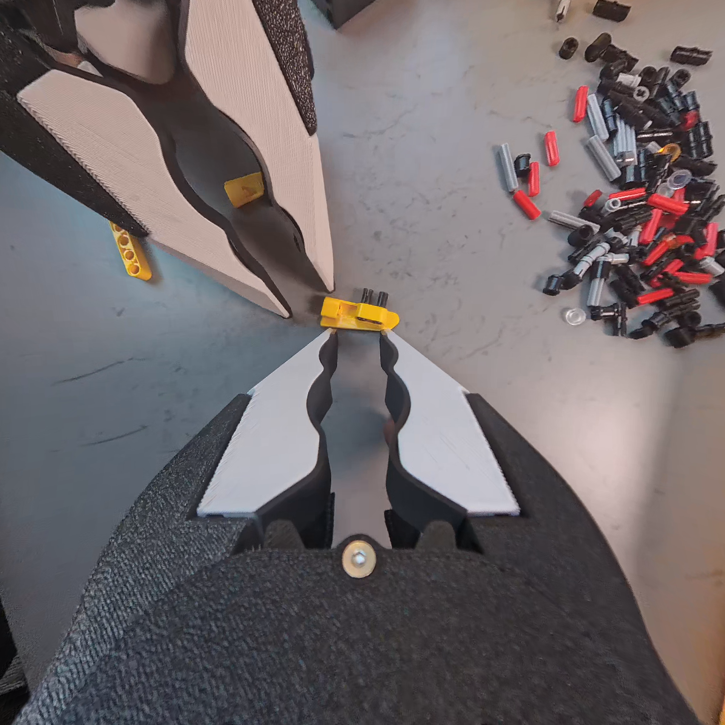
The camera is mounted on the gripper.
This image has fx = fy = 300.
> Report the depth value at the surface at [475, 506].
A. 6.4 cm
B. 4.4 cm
A
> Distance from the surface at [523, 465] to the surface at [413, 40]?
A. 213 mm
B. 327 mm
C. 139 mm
A
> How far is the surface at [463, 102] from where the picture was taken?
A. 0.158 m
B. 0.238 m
A
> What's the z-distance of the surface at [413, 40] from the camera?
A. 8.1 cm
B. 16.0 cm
B
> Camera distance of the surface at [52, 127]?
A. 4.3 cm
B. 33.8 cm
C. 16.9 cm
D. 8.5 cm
D
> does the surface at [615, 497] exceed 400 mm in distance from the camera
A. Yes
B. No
B
